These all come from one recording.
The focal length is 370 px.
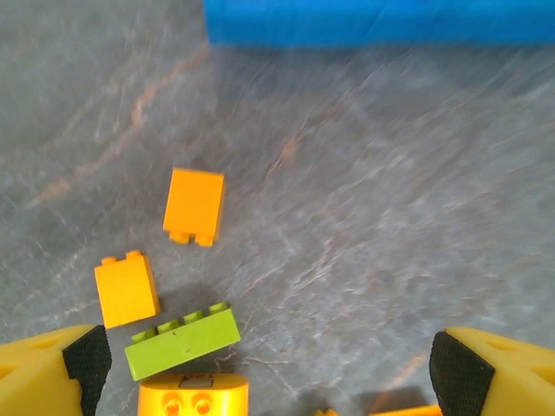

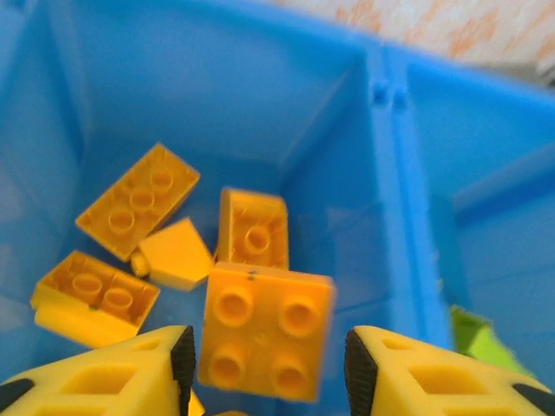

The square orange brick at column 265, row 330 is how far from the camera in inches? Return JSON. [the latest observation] {"value_in": 4.3}
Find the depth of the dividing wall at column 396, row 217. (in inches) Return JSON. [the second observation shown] {"value_in": 5.5}
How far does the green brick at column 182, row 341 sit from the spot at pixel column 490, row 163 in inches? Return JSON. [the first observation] {"value_in": 9.8}
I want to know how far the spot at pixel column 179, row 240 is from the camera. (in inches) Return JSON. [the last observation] {"value_in": 7.3}
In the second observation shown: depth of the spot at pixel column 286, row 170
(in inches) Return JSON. {"value_in": 9.8}
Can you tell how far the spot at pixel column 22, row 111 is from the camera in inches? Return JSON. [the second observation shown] {"value_in": 4.9}
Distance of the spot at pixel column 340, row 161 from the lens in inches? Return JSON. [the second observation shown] {"value_in": 7.0}
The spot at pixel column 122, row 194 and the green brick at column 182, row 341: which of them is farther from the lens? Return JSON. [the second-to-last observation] {"value": "spot at pixel column 122, row 194"}
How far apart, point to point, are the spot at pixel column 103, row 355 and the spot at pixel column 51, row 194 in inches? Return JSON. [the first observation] {"value_in": 7.8}
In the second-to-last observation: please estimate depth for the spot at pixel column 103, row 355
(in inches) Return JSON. {"value_in": 3.6}
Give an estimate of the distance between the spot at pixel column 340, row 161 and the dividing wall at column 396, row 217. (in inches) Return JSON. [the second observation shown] {"value_in": 1.9}
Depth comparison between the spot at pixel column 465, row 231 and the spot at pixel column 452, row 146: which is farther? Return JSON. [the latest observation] {"value": "spot at pixel column 465, row 231"}
